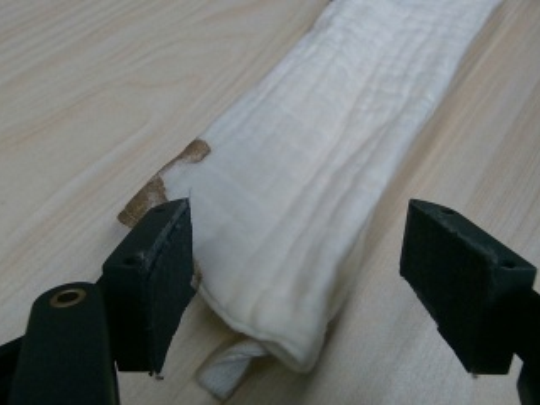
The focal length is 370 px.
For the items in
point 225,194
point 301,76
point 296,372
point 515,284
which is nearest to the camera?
point 515,284

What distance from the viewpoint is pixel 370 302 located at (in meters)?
0.128

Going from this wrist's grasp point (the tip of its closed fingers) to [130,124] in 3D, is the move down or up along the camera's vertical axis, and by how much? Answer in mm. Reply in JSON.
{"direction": "up", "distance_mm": 40}

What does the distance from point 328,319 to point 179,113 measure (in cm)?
10.3

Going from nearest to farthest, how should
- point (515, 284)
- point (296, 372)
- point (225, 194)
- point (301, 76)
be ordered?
point (515, 284) → point (296, 372) → point (225, 194) → point (301, 76)

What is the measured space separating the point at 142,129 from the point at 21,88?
0.189 feet

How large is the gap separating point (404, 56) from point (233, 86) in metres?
0.089

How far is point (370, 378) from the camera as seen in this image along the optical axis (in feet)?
0.385

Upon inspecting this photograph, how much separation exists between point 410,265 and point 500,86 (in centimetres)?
13.8

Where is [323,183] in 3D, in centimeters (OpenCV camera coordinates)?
(2.1, -0.8, 14.8)

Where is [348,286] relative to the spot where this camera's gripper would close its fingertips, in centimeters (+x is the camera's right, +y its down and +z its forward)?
(1.9, 2.2, 1.6)

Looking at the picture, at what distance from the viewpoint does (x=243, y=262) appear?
0.409 feet

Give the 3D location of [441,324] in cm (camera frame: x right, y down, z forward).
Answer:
(3.9, 2.8, 8.3)

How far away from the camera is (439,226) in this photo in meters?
0.083

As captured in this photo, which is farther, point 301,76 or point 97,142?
point 301,76

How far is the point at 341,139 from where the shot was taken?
0.521ft

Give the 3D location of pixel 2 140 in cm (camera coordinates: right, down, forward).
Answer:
(-10.7, -2.5, 14.4)

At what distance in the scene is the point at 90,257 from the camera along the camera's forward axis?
0.414 feet

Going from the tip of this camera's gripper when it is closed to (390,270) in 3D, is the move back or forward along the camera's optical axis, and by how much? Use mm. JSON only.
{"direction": "forward", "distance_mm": 20}

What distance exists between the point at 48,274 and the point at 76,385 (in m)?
0.091

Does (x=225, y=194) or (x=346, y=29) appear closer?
(x=225, y=194)

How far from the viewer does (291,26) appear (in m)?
0.189

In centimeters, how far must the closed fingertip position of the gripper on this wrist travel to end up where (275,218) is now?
2.5

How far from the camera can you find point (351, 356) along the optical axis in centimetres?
12.0

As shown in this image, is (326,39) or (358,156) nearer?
(358,156)

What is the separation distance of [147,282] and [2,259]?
89 millimetres

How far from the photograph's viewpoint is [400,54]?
0.186m
